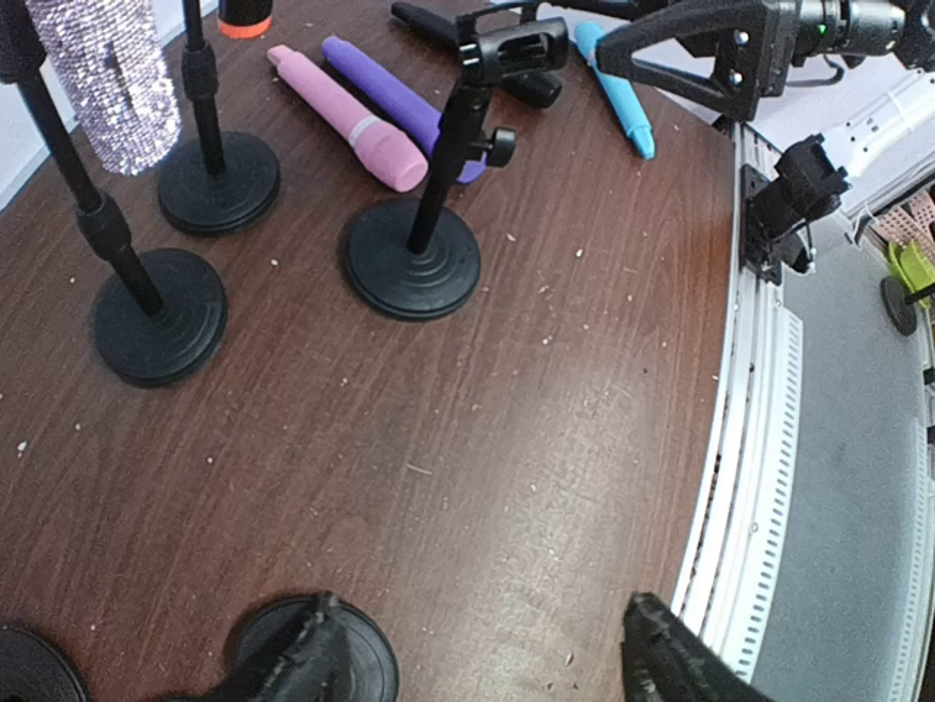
In image pixel coordinates, with x growing rightward, does the pink microphone near (384, 149) have a smaller x value than the glitter microphone near (102, 44)?
=> no
A gripper starting at the camera moves straight at a fixed speed. Which of the glitter microphone near (102, 44) or the pink microphone near (384, 149) takes more time to reach?
=> the pink microphone
If a line-scan sensor read this frame column by column starting from the left edge, which would it capture first, the glitter microphone near (102, 44) or the pink microphone near (384, 149)?
=> the glitter microphone
